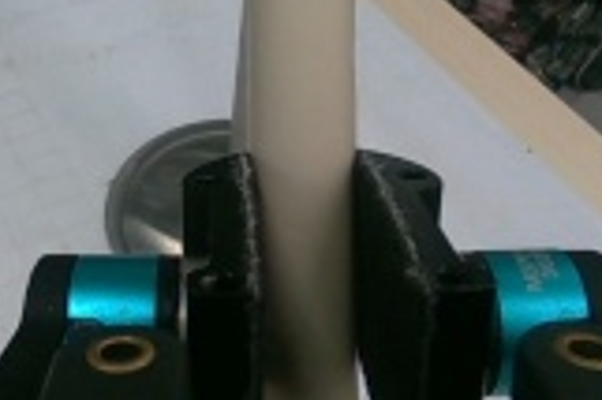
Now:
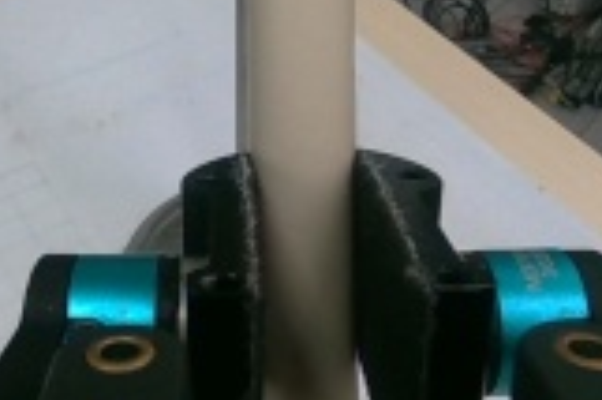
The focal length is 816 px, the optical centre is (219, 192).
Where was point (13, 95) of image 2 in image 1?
[3, 21]
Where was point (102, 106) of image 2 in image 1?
[95, 39]
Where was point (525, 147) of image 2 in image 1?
[515, 110]
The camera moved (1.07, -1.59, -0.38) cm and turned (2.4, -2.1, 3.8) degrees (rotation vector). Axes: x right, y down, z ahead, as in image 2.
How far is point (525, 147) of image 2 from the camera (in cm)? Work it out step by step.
Same point in image 1: (515, 110)
Lens distortion: small
Corrected for the turn = (515, 110) rotated by (-2.4, 2.1, -3.8) degrees = (543, 123)
Shift in y = 123 - 147 = -24 px
Pixels from centre = 123 - 192 = -69 px
Depth = (focal length · move down - pixels from centre · move ahead) / shift = (816 · (-1.59) - (-69) · (-0.38)) / (-24) = (-1297.44 - 26.22) / (-24) = -1323.66 / (-24) = 55.2 cm
